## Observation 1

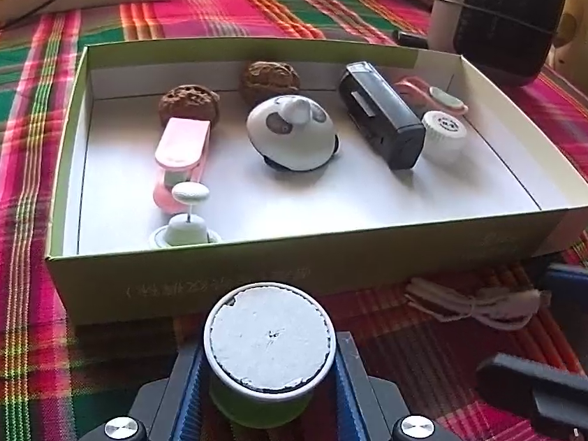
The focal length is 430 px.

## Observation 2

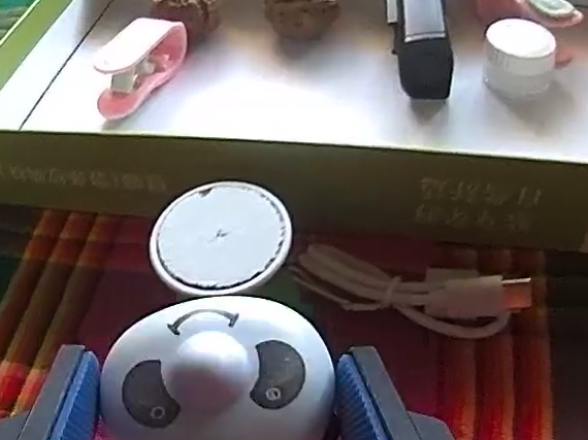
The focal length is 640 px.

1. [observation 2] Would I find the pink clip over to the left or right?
Left.
